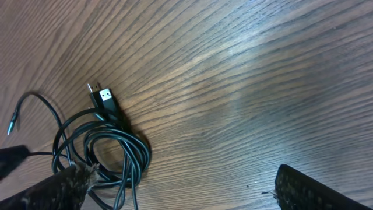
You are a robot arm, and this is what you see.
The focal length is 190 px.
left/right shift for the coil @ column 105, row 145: 12 centimeters to the left.
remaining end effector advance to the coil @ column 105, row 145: 15 centimeters.
